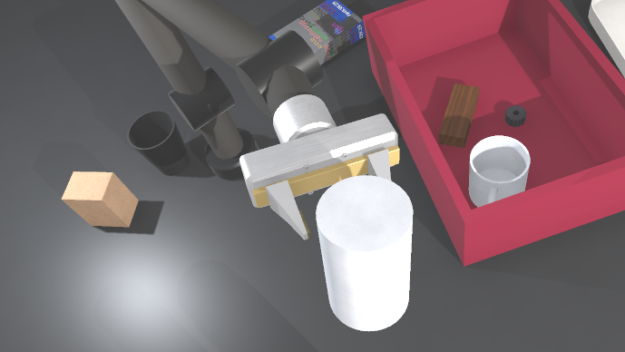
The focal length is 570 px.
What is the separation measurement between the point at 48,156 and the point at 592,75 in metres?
0.876

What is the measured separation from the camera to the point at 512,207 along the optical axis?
642 mm

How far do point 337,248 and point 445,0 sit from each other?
0.606 meters

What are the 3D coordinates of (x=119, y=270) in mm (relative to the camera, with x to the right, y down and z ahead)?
(-285, 140, 849)

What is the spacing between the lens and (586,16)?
0.927 metres

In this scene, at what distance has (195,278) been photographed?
81.4 cm

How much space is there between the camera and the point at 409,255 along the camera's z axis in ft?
1.337

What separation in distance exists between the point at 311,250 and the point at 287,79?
31.9 cm

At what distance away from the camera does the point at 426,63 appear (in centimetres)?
94.0

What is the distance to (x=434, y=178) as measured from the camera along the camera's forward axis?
72.8 centimetres

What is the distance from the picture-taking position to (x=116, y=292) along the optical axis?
2.721 feet

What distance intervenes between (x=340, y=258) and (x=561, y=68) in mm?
601

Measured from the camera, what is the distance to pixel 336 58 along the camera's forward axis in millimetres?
994

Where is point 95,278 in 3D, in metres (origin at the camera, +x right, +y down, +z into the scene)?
(-0.319, 0.152, 0.850)

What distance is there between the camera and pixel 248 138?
0.890m

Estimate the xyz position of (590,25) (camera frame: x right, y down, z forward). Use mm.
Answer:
(450, -243, 915)
